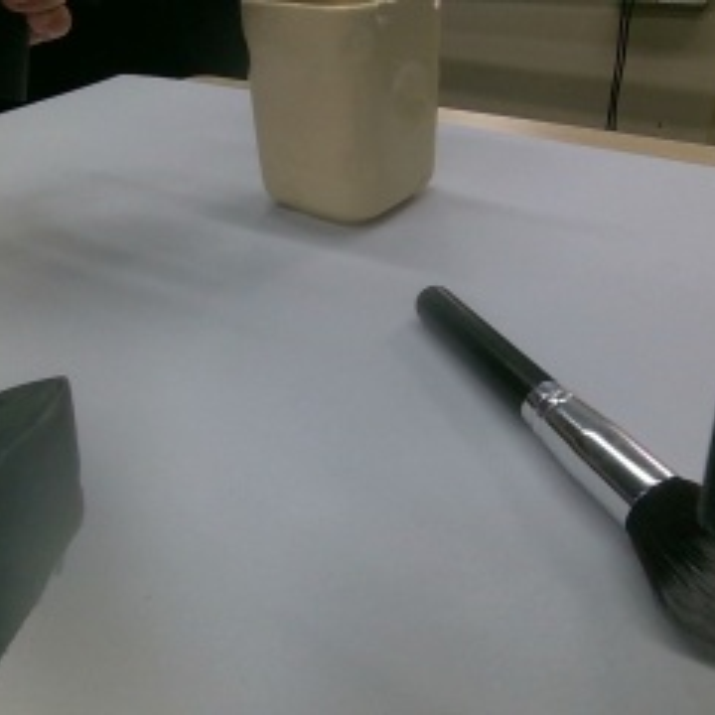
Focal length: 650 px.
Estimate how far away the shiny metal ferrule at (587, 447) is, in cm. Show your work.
Real span ~ 1.8 cm
Edges: (567, 469), (611, 424)
Apparent span = sqrt((611 - 567)**2 + (469 - 424)**2) = 63 px
Distance from the camera = focal length * real span / apparent span = 650 * 1.8 / 63 = 18.6 cm
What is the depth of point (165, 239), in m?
0.36
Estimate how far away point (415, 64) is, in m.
0.32
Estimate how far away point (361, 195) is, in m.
0.34
